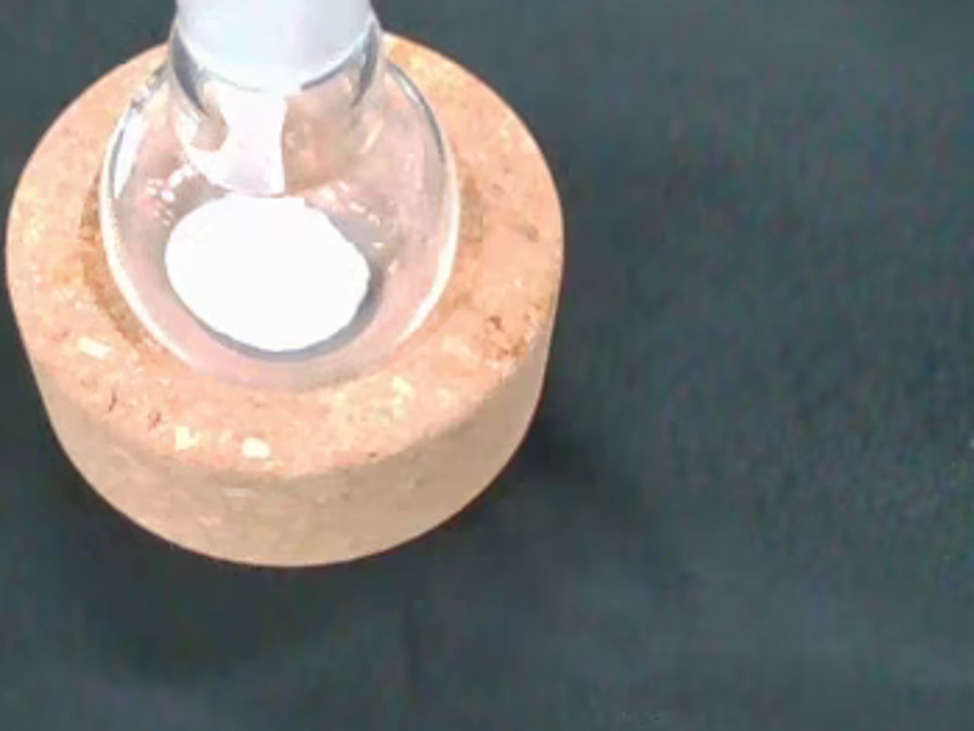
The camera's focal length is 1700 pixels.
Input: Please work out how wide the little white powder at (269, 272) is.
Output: about 3 cm
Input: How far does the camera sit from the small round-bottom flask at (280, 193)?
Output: about 22 cm
